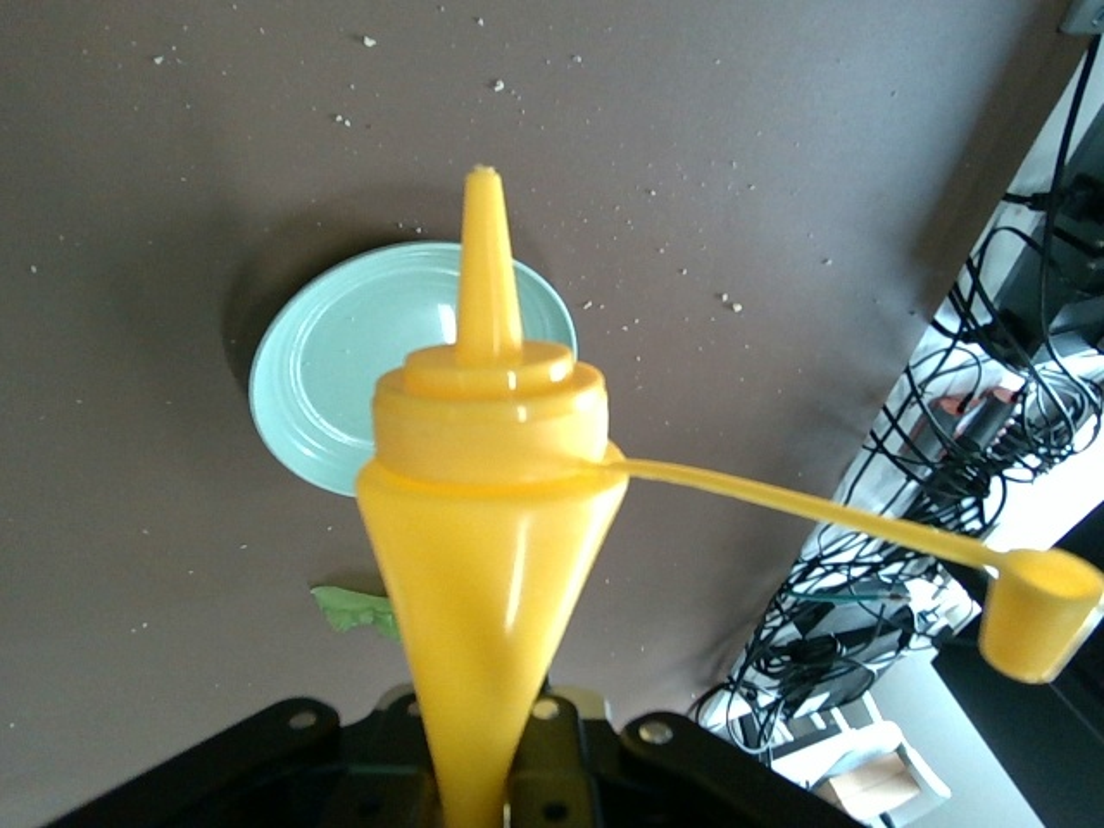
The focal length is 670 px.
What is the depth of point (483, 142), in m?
0.34
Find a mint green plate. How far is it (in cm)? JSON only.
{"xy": [385, 306], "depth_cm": 38.3}
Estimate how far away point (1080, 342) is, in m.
0.61
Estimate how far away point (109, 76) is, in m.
0.27
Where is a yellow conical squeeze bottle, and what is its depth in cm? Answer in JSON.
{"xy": [489, 499], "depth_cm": 10.1}
